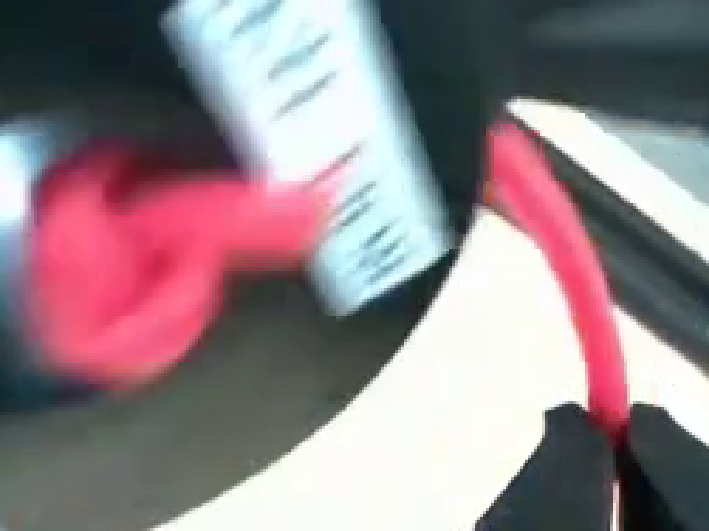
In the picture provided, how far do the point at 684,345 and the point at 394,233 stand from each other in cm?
41.4

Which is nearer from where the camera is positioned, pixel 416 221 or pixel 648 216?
pixel 416 221

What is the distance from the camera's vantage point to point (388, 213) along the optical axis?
7.3 centimetres

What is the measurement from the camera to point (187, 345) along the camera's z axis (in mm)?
71

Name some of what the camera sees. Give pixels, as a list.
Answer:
- red wire (600,345)

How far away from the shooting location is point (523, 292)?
1.417 ft

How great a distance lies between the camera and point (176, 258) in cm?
6.5

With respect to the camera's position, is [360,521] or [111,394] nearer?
[111,394]

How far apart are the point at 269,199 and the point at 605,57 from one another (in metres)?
0.050

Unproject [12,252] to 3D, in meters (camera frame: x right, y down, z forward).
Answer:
(-0.021, -0.001, 0.062)

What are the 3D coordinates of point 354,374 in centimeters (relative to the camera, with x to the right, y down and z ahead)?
(0.0, 1.0, 8.4)

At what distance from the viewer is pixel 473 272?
42.6cm

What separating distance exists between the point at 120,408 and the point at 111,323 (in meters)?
0.010

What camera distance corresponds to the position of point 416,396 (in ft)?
1.157

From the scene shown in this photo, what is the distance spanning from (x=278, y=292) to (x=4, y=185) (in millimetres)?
22

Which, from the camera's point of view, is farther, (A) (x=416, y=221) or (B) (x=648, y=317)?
(B) (x=648, y=317)

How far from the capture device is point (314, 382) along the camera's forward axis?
8.2cm

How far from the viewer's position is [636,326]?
0.454 meters
